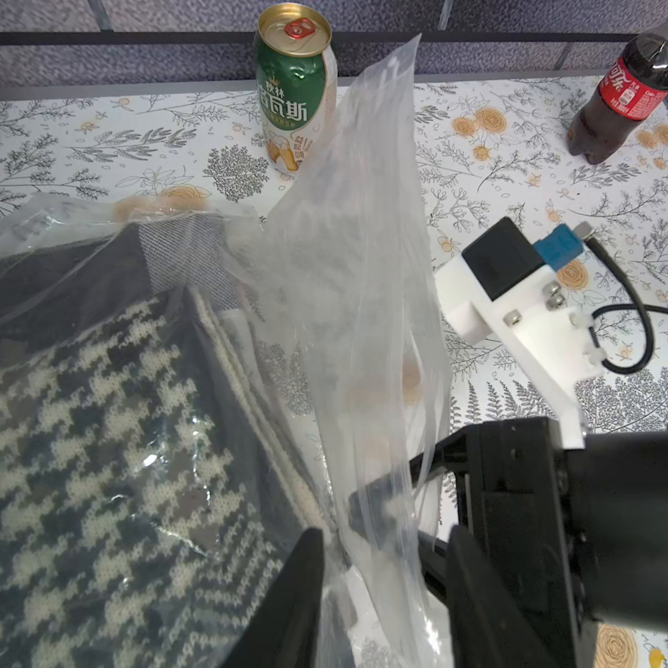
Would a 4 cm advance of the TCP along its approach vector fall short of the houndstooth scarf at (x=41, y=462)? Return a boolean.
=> True
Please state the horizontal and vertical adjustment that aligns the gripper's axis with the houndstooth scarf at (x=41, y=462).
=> Shift 15.5 cm left and 4.0 cm down.
